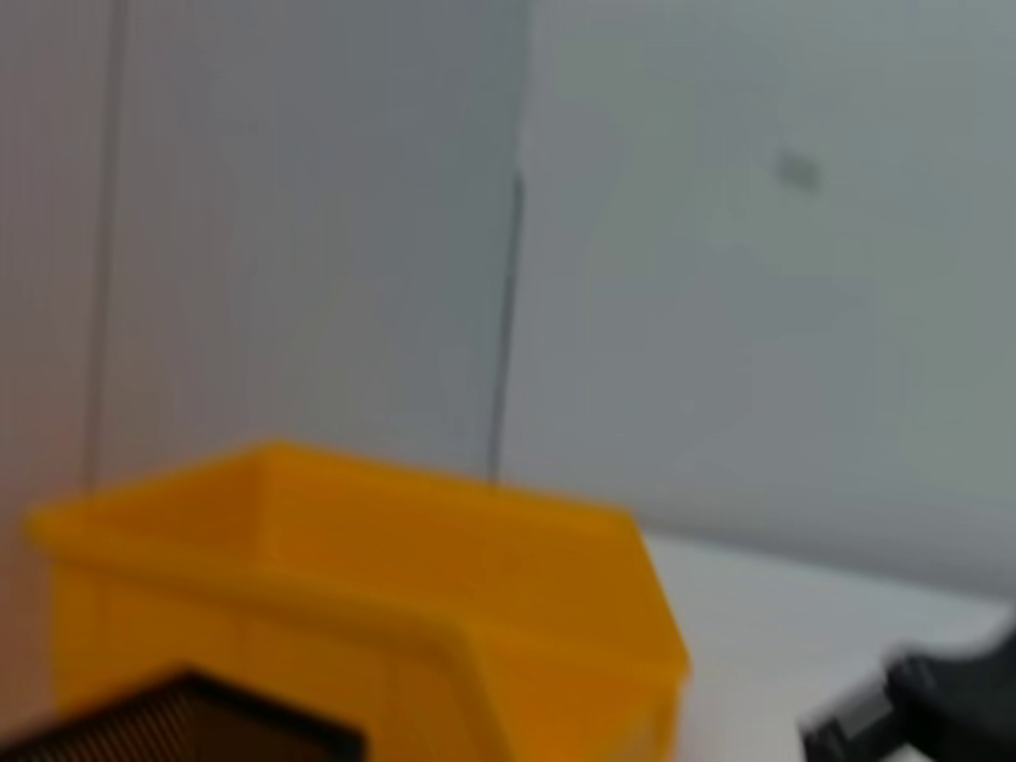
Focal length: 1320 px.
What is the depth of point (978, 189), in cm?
88.0
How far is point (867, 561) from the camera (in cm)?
91.5
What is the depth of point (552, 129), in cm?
94.4
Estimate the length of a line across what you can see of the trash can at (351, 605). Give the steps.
True size ≈ 25.1 cm
Edges: (43, 560), (687, 655)
Size in pixels = sqrt((687 - 43)^2 + (655 - 560)^2) = 651 px
